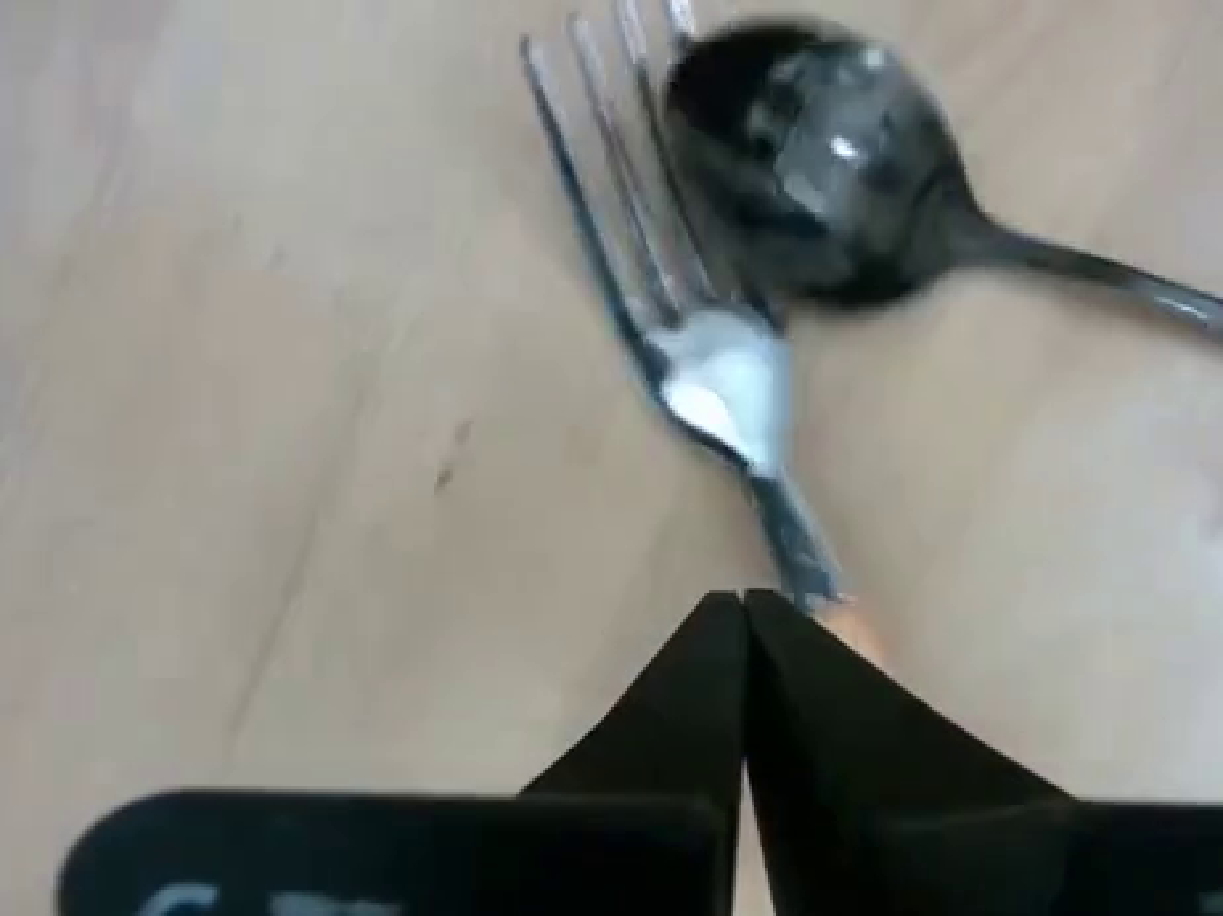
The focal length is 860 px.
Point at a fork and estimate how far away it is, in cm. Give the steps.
Pixel: (694, 326)
Opposite edges: (572, 52), (828, 619)
Size in pixels = √((828 - 572)² + (619 - 52)²) = 622 px
Physical size ≈ 9.1 cm
Distance = focal length × physical size / size in pixels = 860 × 9.1 / 622 = 12.6 cm
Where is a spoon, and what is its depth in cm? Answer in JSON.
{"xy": [814, 146], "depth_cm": 11.7}
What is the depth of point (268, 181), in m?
0.12
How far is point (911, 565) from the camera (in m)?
0.14
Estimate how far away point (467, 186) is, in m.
0.12
